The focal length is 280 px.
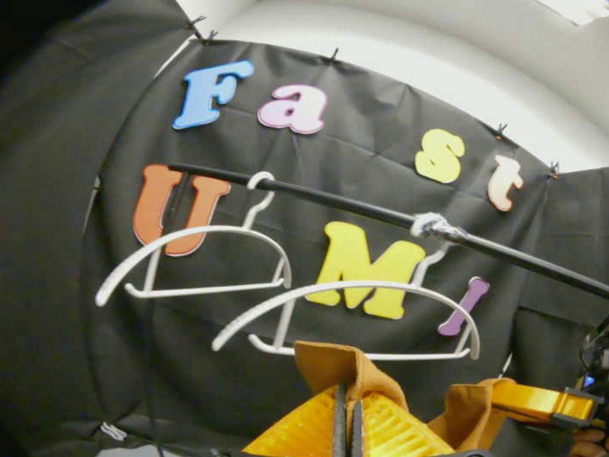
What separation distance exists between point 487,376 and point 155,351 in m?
1.248

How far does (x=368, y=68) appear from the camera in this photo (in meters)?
0.877

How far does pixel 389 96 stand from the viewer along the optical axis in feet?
2.793

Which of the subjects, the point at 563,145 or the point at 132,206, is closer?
the point at 132,206

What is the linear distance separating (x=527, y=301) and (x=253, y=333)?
97.5 centimetres

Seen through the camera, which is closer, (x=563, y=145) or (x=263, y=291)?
(x=263, y=291)

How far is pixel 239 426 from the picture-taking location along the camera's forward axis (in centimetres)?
79.0

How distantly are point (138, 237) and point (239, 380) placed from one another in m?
0.600

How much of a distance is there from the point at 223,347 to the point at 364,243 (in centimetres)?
56.9

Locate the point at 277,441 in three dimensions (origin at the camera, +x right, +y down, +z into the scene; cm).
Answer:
(-1.5, 8.4, 7.2)

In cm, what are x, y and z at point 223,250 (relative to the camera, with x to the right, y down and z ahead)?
(-23.5, 6.3, 78.0)

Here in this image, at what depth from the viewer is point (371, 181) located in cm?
83.4

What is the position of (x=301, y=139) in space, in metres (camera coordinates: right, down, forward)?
(-0.022, -0.310, 0.824)

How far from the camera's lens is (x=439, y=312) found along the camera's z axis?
82.8 centimetres

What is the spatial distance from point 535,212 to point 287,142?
0.937 meters

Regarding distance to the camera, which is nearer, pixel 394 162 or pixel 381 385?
pixel 381 385

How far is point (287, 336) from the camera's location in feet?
2.603

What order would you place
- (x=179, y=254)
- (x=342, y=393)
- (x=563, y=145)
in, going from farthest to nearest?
(x=563, y=145) → (x=179, y=254) → (x=342, y=393)

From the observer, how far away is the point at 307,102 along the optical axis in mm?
832

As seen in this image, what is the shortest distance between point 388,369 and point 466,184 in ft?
2.559

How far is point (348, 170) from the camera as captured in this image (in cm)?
83.4

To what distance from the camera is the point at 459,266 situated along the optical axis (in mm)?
824

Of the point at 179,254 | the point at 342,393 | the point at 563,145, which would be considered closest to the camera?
the point at 342,393
